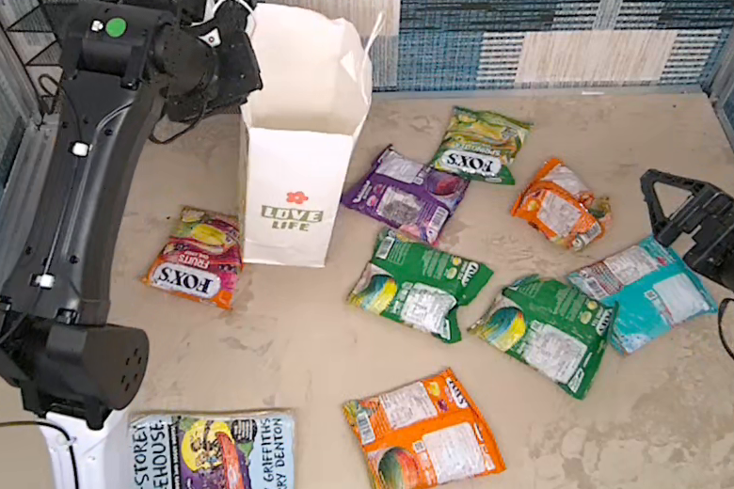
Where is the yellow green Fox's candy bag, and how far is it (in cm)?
(476, 144), 112.7 cm
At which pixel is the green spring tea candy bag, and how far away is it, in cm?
(412, 282), 97.0 cm
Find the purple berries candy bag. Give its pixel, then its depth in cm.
(411, 196), 107.2 cm
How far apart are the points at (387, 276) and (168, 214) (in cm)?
34.6
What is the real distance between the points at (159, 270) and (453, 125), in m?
0.52
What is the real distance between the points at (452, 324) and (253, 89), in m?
0.44
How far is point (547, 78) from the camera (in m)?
1.28
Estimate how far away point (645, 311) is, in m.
0.95
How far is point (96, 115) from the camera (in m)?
0.52
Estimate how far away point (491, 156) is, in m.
1.10
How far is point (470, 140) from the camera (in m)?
1.14
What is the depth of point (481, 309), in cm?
97.8
